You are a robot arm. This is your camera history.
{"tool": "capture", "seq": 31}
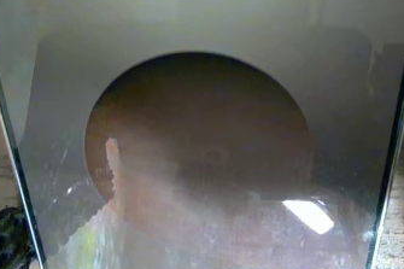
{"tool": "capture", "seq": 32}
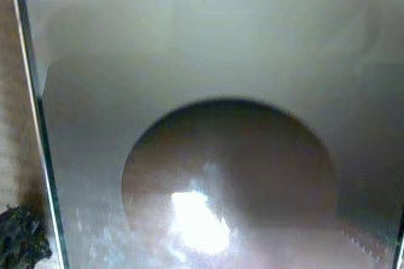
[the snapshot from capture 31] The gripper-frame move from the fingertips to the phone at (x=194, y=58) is 0.003 metres left, 0.045 metres up and 0.000 metres back.
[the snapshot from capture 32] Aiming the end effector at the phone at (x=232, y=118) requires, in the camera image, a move up.
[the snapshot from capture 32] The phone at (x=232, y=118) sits 0.084 metres from the camera.
